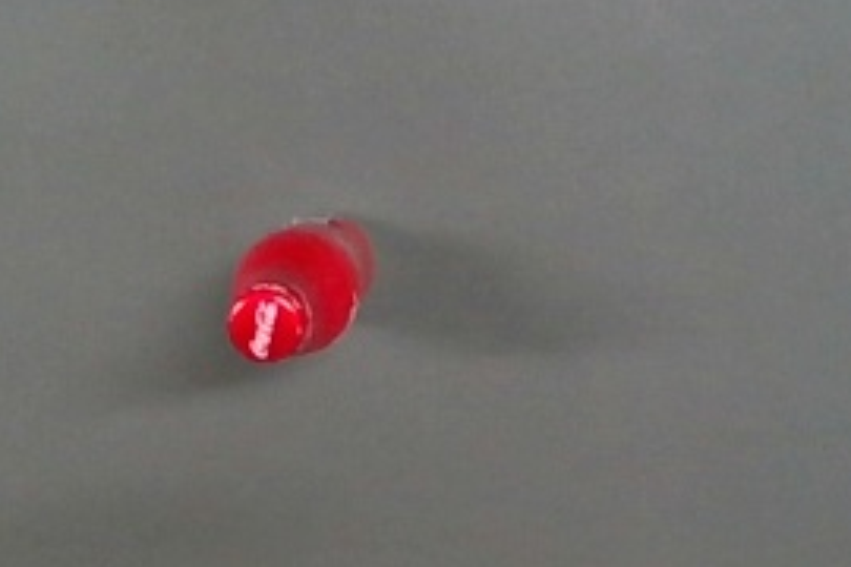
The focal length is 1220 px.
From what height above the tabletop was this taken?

Approximately 61.1 centimetres

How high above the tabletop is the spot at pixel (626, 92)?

Approximately 0.0 centimetres

